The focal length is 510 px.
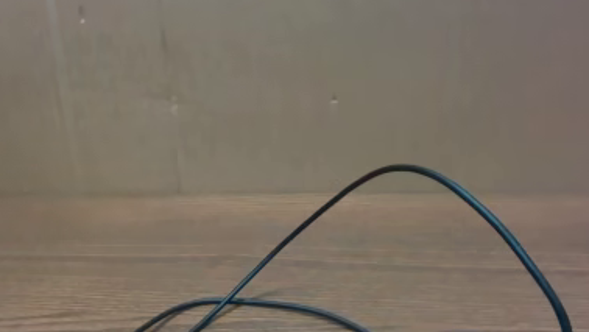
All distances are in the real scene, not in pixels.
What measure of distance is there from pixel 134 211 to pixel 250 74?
21.5cm

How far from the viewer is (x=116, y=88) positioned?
607 millimetres

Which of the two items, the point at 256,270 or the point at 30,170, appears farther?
the point at 30,170

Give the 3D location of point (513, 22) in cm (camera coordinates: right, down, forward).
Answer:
(22.1, -14.6, 56.8)

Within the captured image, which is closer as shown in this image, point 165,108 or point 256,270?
point 256,270

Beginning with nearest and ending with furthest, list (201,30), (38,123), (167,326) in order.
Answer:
(167,326), (201,30), (38,123)

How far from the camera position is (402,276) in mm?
463

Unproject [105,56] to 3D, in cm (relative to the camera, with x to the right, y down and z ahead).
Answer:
(-22.8, -13.2, 59.4)

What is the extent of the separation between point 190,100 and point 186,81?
0.023m

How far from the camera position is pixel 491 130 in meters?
0.605

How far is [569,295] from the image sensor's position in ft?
1.431

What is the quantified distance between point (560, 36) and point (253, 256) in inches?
15.23

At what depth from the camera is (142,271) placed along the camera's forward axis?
472 millimetres

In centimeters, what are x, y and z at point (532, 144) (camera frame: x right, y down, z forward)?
(26.1, -2.3, 60.8)

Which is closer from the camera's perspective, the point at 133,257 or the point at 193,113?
the point at 133,257

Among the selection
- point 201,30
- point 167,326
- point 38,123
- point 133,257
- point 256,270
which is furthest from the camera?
point 38,123

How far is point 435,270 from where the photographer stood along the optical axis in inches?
18.55

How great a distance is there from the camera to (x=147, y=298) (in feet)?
1.410

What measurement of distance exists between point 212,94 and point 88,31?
0.544 ft

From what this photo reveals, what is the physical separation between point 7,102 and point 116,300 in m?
0.351

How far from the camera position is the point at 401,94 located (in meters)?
0.596

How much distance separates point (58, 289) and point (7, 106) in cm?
30.4

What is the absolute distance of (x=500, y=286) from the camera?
45.0 cm
